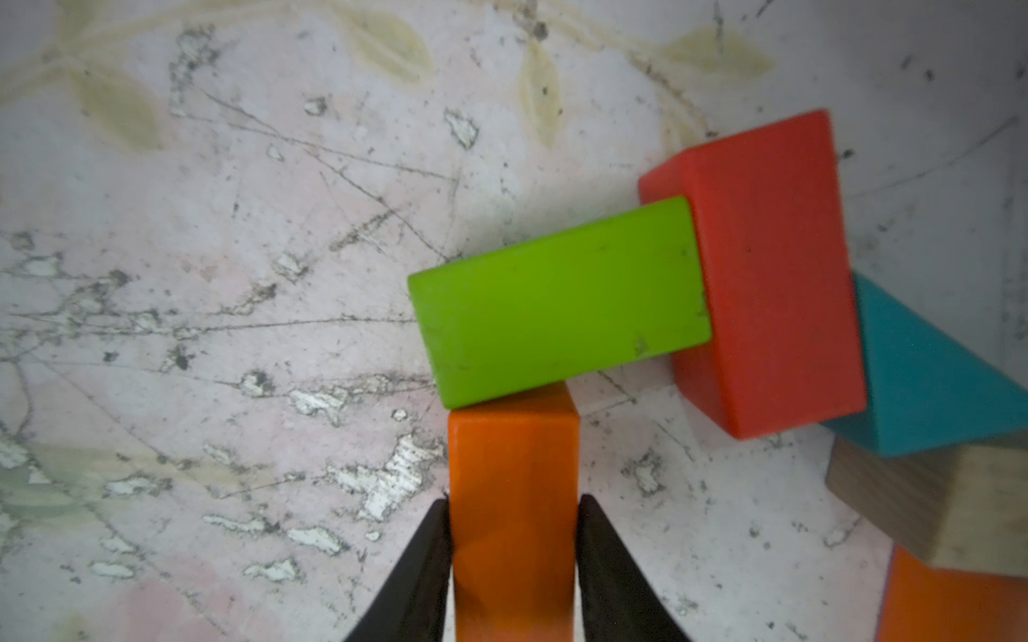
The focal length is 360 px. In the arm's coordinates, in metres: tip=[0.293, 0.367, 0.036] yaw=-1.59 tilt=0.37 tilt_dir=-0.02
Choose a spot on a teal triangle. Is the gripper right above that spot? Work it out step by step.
Teal triangle: at (935, 382)
Going straight down, the gripper lands at: (511, 521)
Offset right in the picture ≈ 0.089 m
Offset up in the picture ≈ 0.040 m
Picture right, in the arm's axes = (cos(yaw), sin(yaw)) = (cos(-1.59), sin(-1.59)) = (-0.019, -1.000)
Picture up, in the arm's axes = (-sin(yaw), cos(yaw)) = (1.000, -0.019)
Move = offset right · picture right + offset up · picture up = 0.089 · (-0.019, -1.000) + 0.040 · (1.000, -0.019) = (0.038, -0.090) m
Target = tip + move = (0.293, 0.367) + (0.038, -0.090) = (0.331, 0.277) m
Length of the move = √(0.038² + (-0.090)²) = 0.098 m
Lined up (within 0.02 m)? 0.098 ≥ 0.02, so no
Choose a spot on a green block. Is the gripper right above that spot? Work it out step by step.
Green block: at (555, 299)
Going straight down, the gripper lands at: (511, 521)
Offset right in the picture ≈ 0.009 m
Offset up in the picture ≈ 0.055 m
Picture right, in the arm's axes = (cos(yaw), sin(yaw)) = (cos(-1.59), sin(-1.59)) = (-0.019, -1.000)
Picture up, in the arm's axes = (-sin(yaw), cos(yaw)) = (1.000, -0.019)
Move = offset right · picture right + offset up · picture up = 0.009 · (-0.019, -1.000) + 0.055 · (1.000, -0.019) = (0.055, -0.010) m
Target = tip + move = (0.293, 0.367) + (0.055, -0.010) = (0.348, 0.357) m
Length of the move = √(0.055² + (-0.010)²) = 0.056 m
Lined up (within 0.02 m)? 0.056 ≥ 0.02, so no
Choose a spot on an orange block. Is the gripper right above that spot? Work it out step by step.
Orange block: at (513, 455)
Going straight down, the gripper lands at: (511, 521)
Offset right in the picture ≈ 0.001 m
Offset up in the picture ≈ 0.022 m
Picture right, in the arm's axes = (cos(yaw), sin(yaw)) = (cos(-1.59), sin(-1.59)) = (-0.019, -1.000)
Picture up, in the arm's axes = (-sin(yaw), cos(yaw)) = (1.000, -0.019)
Move = offset right · picture right + offset up · picture up = 0.001 · (-0.019, -1.000) + 0.022 · (1.000, -0.019) = (0.022, -0.001) m
Target = tip + move = (0.293, 0.367) + (0.022, -0.001) = (0.315, 0.366) m
Length of the move = √(0.022² + (-0.001)²) = 0.022 m
Lined up (within 0.02 m)? 0.022 ≥ 0.02, so no
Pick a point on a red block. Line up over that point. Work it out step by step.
Red block: at (772, 267)
Going straight down, the gripper lands at: (511, 521)
Offset right in the picture ≈ 0.053 m
Offset up in the picture ≈ 0.062 m
Picture right, in the arm's axes = (cos(yaw), sin(yaw)) = (cos(-1.59), sin(-1.59)) = (-0.019, -1.000)
Picture up, in the arm's axes = (-sin(yaw), cos(yaw)) = (1.000, -0.019)
Move = offset right · picture right + offset up · picture up = 0.053 · (-0.019, -1.000) + 0.062 · (1.000, -0.019) = (0.061, -0.054) m
Target = tip + move = (0.293, 0.367) + (0.061, -0.054) = (0.354, 0.313) m
Length of the move = √(0.061² + (-0.054)²) = 0.081 m
Lined up to begin with (within 0.02 m)? 0.081 ≥ 0.02, so no
